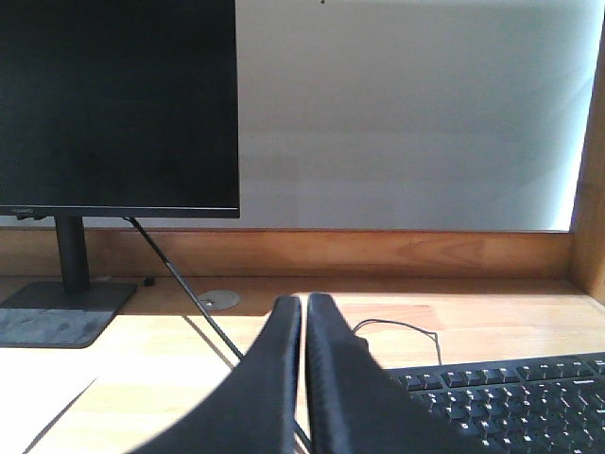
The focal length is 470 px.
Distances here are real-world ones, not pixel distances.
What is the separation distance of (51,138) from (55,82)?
0.219 ft

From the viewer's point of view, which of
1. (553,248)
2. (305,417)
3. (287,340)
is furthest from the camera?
(553,248)

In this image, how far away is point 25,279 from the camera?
31.27 inches

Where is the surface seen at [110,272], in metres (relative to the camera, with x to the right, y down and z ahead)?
(-0.323, 0.108, 0.801)

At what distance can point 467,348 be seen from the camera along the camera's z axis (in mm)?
619

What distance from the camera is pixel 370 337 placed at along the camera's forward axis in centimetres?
64.4

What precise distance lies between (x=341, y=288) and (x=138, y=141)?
0.403 m

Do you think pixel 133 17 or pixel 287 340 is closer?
pixel 287 340

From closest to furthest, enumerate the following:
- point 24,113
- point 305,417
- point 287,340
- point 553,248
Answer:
point 287,340, point 305,417, point 24,113, point 553,248

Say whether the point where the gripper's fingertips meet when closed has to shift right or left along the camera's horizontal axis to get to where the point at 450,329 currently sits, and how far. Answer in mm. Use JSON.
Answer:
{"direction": "right", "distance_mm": 214}

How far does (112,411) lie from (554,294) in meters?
0.676

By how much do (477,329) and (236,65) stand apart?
1.590ft

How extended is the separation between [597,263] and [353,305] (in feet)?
1.272

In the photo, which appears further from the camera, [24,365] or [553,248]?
[553,248]

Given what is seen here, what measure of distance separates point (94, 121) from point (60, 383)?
305mm

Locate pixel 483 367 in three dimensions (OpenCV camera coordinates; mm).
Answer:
(207, 177, 525)

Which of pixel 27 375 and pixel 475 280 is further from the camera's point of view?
pixel 475 280

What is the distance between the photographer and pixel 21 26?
548 mm

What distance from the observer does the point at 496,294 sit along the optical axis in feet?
2.517

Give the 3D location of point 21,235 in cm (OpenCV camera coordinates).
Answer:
(-45.9, 4.4, 77.8)

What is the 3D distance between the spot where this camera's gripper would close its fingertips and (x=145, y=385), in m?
0.475

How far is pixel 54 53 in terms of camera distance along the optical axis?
1.813ft

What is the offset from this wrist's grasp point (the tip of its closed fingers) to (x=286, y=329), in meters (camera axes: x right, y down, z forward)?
(-0.003, -0.006, -0.025)

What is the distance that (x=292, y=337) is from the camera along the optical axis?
0.304ft

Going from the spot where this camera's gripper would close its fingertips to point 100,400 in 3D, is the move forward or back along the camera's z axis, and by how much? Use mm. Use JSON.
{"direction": "forward", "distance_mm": 382}

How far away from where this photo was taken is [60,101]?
0.563 m

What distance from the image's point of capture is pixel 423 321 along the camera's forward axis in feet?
2.240
